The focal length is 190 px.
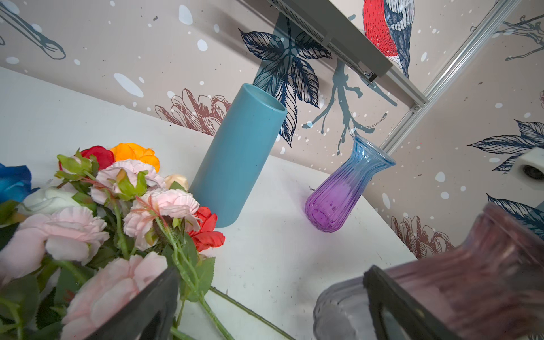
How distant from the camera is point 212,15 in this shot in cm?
44.4

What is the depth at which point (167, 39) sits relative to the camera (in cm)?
44.1

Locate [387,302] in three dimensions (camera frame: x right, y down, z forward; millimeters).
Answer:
(47, 52, 77)

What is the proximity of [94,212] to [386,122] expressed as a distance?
3.025 feet

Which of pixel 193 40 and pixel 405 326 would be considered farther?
pixel 193 40

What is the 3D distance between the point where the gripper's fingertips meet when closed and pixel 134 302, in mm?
55

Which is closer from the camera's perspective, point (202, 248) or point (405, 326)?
point (405, 326)

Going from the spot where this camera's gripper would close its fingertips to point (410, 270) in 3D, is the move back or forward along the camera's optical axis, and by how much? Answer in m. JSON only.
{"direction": "forward", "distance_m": 0.100}

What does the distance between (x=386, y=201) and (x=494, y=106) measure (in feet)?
1.427

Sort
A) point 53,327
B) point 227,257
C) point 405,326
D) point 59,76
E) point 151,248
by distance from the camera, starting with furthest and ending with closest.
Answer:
point 59,76 → point 227,257 → point 151,248 → point 53,327 → point 405,326

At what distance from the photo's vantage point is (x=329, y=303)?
0.237 m

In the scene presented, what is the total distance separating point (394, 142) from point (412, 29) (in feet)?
1.290

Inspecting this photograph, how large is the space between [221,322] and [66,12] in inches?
22.92

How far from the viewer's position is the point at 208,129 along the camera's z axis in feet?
1.915

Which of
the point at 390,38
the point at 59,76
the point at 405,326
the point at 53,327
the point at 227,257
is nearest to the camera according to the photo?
the point at 405,326

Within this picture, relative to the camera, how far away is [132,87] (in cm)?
46.6

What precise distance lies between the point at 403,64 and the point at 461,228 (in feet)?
1.764

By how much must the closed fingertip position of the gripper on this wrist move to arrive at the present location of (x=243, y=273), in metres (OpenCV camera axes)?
(-0.042, 0.103, 0.199)

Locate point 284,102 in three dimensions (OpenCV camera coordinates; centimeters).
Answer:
(4.6, -19.2, 62.2)

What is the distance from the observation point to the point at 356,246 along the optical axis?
504mm

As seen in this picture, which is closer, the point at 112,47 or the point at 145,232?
the point at 145,232

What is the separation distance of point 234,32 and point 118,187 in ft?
1.441

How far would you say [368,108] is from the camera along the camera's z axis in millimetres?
735

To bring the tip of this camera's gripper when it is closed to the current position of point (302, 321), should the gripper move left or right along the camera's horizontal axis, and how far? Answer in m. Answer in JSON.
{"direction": "right", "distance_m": 0.048}

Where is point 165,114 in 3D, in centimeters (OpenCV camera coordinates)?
(-28.8, -13.2, 52.1)

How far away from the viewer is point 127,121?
0.430m

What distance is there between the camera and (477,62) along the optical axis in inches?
25.91
